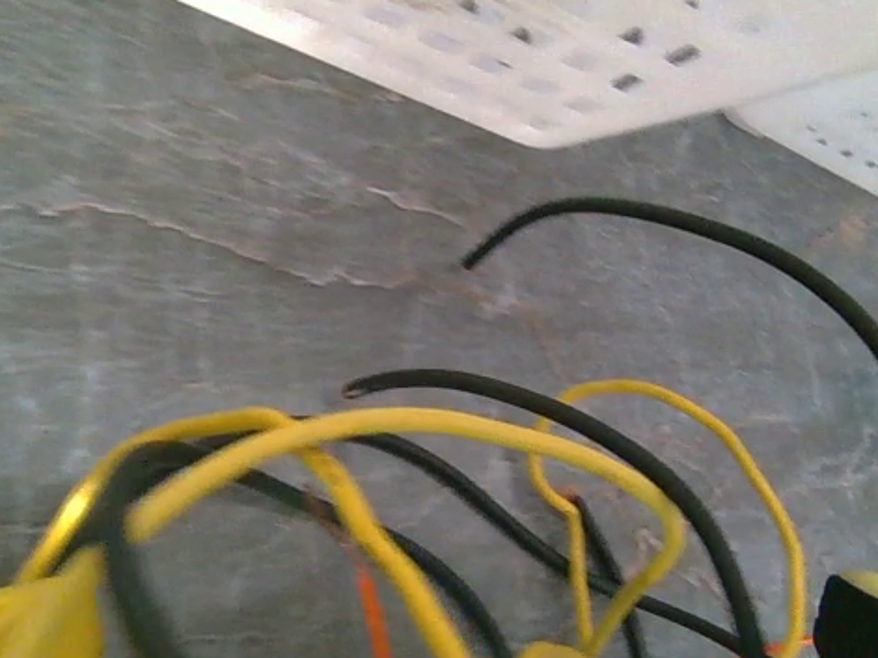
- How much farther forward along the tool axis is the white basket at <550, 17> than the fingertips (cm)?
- approx. 5.2 centimetres
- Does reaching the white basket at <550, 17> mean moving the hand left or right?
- right
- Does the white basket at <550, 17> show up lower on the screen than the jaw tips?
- no
